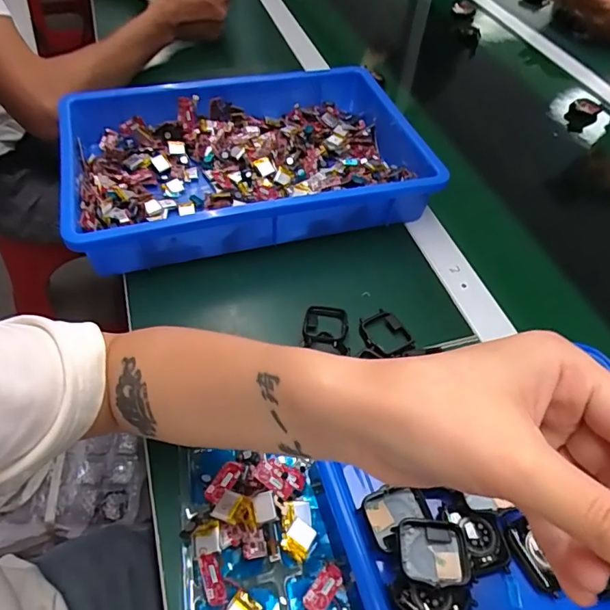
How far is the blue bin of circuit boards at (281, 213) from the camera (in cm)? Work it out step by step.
Edge pixels: (61, 213), (446, 167)
Actual size ≈ 42.0 cm
Size in the image = √((446 - 61)² + (213 - 167)²) = 388 px
Focal length ≈ 490 px
Depth = focal length × actual size / size in the image = 490 × 42.0 / 388 = 53.0 cm
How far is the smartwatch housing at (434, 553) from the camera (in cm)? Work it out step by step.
Edge pixels: (399, 554), (468, 554)
Actual size ≈ 4.2 cm
Size in the image = 468 - 399 = 69 px
Depth = focal length × actual size / size in the image = 490 × 4.2 / 69 = 29.8 cm
